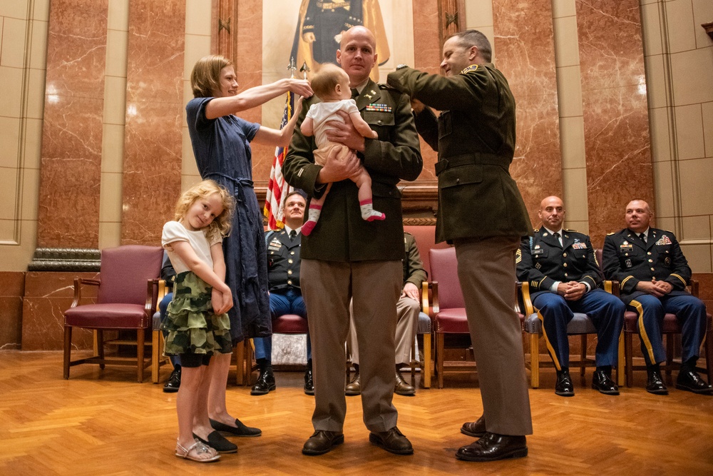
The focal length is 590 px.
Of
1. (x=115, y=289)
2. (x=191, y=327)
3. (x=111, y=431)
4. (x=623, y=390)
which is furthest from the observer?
(x=115, y=289)

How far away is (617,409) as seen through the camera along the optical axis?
10.8ft

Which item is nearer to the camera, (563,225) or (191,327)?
(191,327)

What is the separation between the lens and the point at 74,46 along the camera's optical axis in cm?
574

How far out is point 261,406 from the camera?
338cm

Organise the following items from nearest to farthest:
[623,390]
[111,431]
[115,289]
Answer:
[111,431] → [623,390] → [115,289]

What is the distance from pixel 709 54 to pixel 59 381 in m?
6.03

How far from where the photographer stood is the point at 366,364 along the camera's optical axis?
2387 millimetres

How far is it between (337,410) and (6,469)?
4.00ft

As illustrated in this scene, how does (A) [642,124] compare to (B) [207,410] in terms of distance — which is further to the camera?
(A) [642,124]

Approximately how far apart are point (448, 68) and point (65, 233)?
14.4 ft

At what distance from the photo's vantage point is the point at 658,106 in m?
5.51

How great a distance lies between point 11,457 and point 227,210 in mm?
1263

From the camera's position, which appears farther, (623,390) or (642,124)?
(642,124)

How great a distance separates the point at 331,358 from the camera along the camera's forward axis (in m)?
2.39

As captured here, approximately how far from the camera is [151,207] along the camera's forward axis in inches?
223

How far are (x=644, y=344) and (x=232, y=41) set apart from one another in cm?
454

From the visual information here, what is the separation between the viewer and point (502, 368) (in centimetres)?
231

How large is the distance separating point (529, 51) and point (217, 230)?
4323mm

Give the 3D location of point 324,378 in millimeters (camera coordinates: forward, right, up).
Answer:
(2379, -130, -565)

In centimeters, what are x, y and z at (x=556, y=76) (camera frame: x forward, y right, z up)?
(570, 193, 155)

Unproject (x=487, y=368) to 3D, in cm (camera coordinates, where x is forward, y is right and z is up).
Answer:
(235, 52, -52)

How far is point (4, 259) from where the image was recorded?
5473mm
